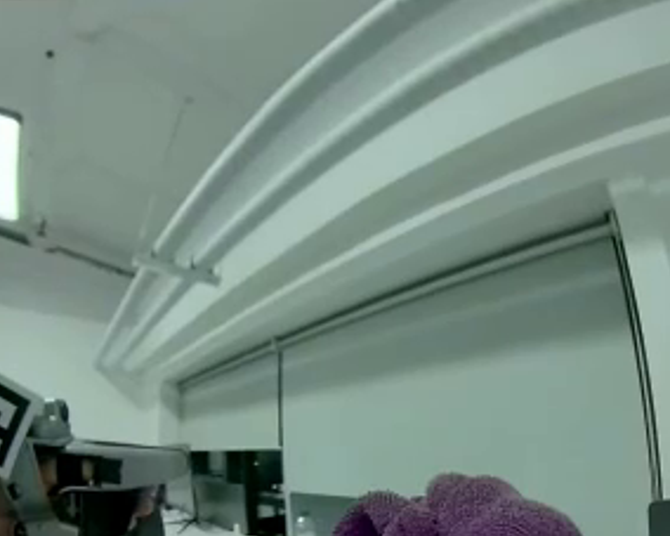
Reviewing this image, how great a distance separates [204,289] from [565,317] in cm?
206.2

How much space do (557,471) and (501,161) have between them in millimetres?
980

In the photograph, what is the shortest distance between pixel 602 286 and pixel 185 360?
2.753 m

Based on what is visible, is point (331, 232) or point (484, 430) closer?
point (484, 430)

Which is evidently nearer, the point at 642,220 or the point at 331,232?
the point at 642,220

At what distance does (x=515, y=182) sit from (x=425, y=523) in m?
1.103

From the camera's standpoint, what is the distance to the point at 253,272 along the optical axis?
182.8 centimetres

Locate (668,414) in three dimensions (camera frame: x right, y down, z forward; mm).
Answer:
(677, 267, 478)

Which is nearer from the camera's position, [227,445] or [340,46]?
[340,46]

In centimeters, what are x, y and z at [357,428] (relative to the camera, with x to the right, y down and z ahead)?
(7.3, 67.7, 142.8)

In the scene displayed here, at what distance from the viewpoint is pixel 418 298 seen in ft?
4.593

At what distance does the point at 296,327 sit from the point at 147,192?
2322 millimetres

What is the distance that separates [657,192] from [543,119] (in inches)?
14.87

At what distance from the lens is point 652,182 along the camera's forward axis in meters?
0.695

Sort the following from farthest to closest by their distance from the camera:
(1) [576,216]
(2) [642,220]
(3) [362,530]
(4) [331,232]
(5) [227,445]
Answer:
1. (5) [227,445]
2. (4) [331,232]
3. (1) [576,216]
4. (2) [642,220]
5. (3) [362,530]

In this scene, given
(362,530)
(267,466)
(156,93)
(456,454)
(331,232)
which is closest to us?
(362,530)

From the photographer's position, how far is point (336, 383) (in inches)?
63.56

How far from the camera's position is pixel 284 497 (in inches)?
66.36

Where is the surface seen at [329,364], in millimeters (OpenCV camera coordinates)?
(-39, 456, 1694)

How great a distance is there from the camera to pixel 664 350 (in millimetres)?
536

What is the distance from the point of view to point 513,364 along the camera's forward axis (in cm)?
100.2

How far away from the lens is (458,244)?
1.147 meters

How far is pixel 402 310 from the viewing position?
1.450 meters
